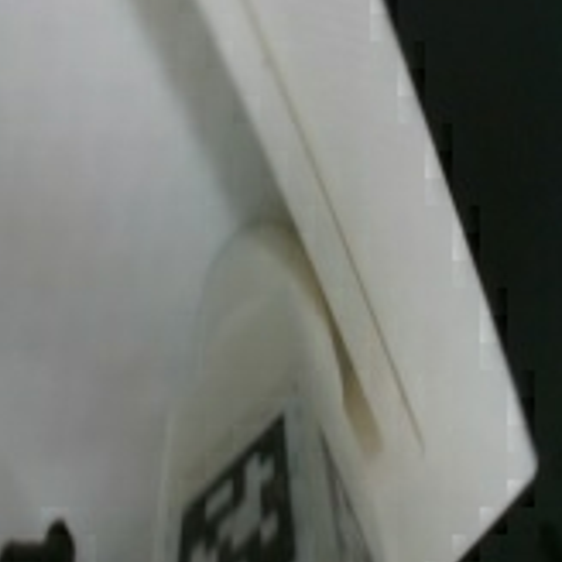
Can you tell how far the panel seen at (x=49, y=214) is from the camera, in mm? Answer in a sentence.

The panel seen at (x=49, y=214) sits 132 millimeters from the camera.

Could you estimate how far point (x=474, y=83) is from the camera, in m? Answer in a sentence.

Point (x=474, y=83) has a depth from the camera of 0.137 meters.

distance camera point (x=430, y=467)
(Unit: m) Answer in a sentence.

In this image, the depth of point (x=430, y=467) is roughly 0.126 meters.

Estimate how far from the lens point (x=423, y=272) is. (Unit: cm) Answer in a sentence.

The camera is separated from point (x=423, y=272) by 11.6 centimeters.

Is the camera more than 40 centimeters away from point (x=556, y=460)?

no

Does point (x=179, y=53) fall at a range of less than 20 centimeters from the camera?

yes

